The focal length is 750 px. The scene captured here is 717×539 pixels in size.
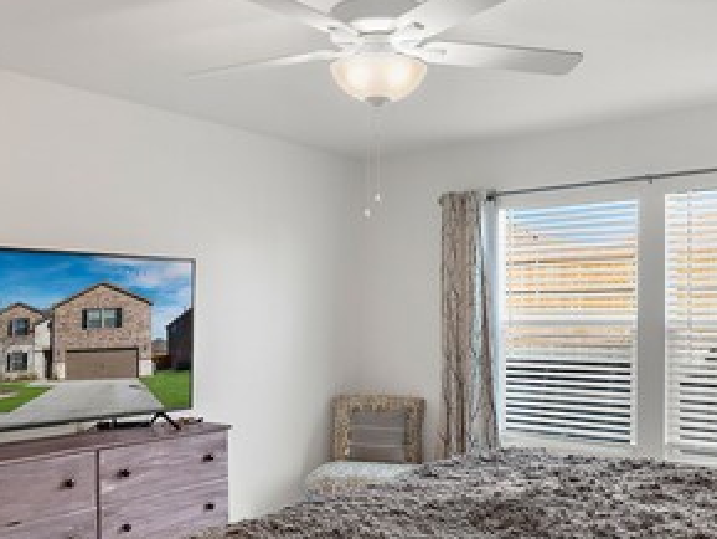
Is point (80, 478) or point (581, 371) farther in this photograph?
point (581, 371)

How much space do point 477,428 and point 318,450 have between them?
112 centimetres

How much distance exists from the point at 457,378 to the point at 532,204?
1.19 metres

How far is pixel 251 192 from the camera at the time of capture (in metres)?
4.67

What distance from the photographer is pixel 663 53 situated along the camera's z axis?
10.7 ft

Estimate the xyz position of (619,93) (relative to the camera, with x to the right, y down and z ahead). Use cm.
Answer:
(130, -87, 384)

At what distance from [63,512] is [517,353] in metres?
2.87

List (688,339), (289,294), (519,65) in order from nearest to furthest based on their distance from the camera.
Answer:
1. (519,65)
2. (688,339)
3. (289,294)

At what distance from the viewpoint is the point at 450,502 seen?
2165 mm

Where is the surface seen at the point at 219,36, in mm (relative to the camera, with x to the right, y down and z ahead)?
(-556, -920, 3039)

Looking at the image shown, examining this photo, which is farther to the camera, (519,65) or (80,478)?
(80,478)

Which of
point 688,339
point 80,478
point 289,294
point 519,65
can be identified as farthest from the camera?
point 289,294

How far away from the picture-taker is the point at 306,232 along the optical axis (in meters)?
5.04

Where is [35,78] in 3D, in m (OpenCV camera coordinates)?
(-1.53, -0.90, 3.60)

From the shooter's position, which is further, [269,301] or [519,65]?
[269,301]

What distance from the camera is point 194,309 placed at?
4.16 m

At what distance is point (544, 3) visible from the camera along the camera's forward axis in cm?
275

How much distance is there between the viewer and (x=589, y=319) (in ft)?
14.8

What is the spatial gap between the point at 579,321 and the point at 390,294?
4.35 ft

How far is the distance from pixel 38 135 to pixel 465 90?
2076 mm

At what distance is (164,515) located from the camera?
139 inches

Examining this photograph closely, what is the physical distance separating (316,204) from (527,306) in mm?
1556

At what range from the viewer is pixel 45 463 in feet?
10.1
